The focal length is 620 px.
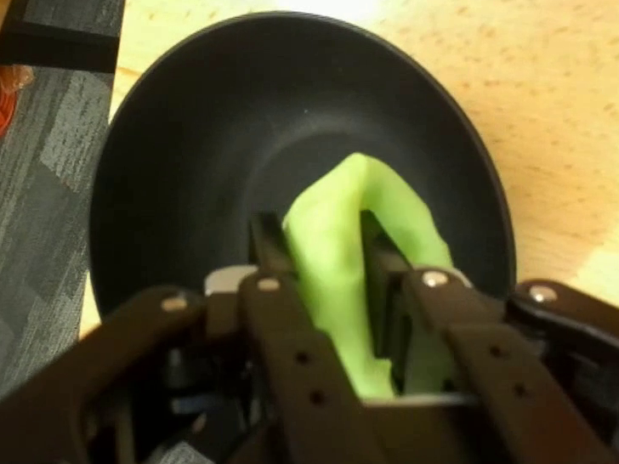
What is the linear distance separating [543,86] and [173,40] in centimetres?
17.2

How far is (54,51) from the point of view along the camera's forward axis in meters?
0.760

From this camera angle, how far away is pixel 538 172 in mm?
237

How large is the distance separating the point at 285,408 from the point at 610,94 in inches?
7.31

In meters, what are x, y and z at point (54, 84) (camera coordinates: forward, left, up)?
(1.565, 0.670, 0.390)

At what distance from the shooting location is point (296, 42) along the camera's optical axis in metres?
0.214

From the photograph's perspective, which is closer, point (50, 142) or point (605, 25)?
point (605, 25)

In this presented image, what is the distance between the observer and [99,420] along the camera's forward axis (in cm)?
9.7

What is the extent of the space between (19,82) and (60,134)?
211 millimetres

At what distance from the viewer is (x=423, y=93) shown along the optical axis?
19.3cm

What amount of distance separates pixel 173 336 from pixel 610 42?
18.4 centimetres

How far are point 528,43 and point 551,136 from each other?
0.112ft

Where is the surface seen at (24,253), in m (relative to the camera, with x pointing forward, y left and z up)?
(1.699, 0.820, -0.063)

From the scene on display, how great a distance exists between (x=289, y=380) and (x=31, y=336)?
1.842 meters

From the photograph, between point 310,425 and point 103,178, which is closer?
point 310,425

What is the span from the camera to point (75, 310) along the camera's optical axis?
5.329ft

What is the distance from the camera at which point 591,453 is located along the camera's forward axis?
83 mm

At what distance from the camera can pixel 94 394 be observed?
0.095 m

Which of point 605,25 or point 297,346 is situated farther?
point 605,25

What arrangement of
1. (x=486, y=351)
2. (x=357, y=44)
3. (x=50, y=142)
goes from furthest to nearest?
(x=50, y=142) > (x=357, y=44) > (x=486, y=351)

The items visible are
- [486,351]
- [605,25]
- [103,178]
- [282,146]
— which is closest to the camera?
[486,351]

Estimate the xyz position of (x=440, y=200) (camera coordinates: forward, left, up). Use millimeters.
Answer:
(240, -48, 12)

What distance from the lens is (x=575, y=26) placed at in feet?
0.741
